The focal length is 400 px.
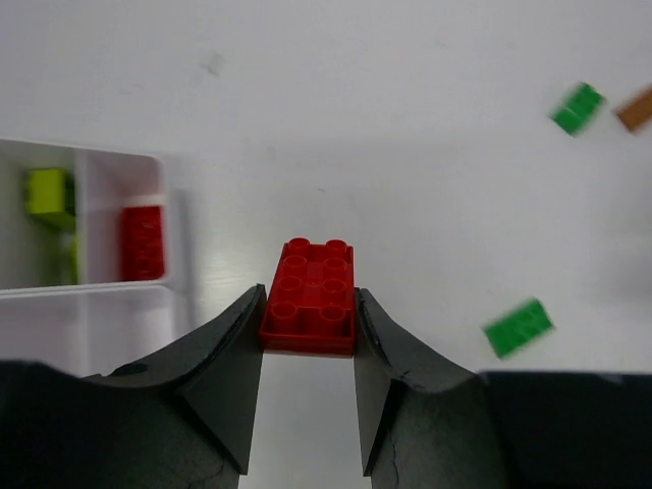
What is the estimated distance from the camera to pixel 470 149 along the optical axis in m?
0.411

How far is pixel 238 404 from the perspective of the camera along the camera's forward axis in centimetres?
10.1

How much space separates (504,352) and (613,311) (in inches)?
5.30

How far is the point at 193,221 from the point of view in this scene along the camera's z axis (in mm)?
354

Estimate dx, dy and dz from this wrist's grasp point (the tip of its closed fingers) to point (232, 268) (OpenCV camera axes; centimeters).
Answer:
(-7.5, 0.1, 20.2)

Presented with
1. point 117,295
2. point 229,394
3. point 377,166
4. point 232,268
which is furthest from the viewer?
point 377,166

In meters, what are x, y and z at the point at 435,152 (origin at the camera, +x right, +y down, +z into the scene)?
(0.113, -0.096, 0.404)

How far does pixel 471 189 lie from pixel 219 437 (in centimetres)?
37.4

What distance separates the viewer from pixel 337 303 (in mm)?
140

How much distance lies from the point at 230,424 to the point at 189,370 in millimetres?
28

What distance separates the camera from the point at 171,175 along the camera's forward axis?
0.359 m

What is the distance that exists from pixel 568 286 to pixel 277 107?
340mm

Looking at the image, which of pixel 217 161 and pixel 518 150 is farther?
pixel 518 150

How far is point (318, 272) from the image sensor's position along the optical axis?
159mm

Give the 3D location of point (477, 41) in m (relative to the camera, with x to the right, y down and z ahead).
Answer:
(0.169, -0.228, 0.438)

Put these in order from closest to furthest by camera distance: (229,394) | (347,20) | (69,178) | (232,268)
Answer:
(229,394), (69,178), (232,268), (347,20)

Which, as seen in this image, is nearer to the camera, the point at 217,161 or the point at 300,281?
the point at 300,281

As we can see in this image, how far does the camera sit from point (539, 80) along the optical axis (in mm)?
441

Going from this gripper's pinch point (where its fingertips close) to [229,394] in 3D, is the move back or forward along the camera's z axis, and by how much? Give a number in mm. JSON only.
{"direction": "back", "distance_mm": 58}

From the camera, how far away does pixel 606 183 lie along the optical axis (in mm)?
428

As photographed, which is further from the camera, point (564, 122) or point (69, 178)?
point (564, 122)

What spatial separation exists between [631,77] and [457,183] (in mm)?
269

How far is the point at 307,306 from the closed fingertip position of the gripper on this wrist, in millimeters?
11

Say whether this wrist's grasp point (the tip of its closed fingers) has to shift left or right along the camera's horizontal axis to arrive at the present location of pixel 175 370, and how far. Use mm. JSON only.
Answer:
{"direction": "left", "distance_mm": 22}

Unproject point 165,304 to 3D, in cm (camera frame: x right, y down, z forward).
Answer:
(-13.2, 4.7, 33.0)

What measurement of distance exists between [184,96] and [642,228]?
492 mm

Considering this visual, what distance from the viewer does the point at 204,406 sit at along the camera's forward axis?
7.3 centimetres
